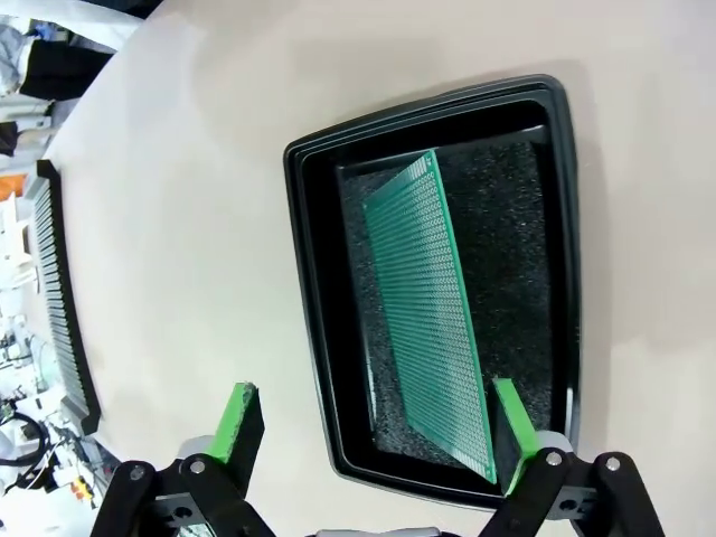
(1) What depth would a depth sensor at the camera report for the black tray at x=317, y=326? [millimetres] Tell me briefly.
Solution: Looks like 210 mm.
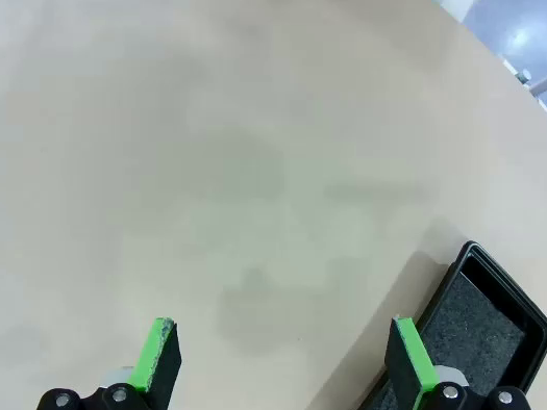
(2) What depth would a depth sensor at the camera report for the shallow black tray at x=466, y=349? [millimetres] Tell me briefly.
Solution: Looks like 252 mm.
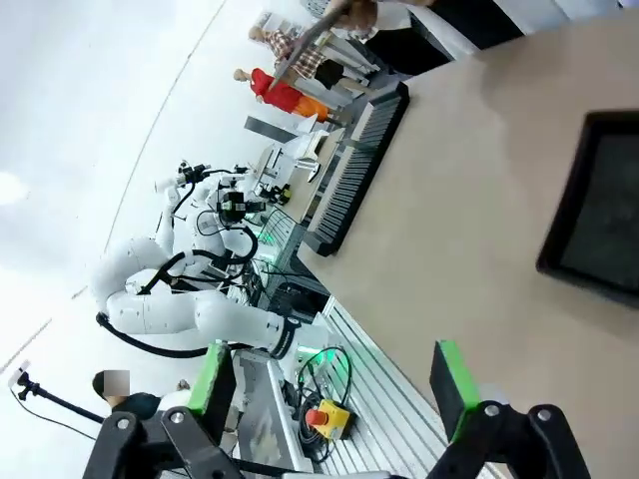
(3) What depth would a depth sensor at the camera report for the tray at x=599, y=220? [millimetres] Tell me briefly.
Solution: Looks like 269 mm.
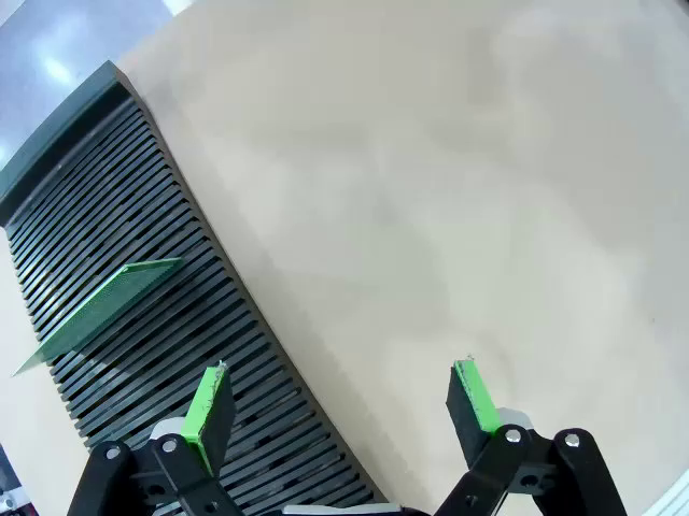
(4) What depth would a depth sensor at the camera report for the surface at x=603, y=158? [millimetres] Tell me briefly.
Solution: Looks like 243 mm.
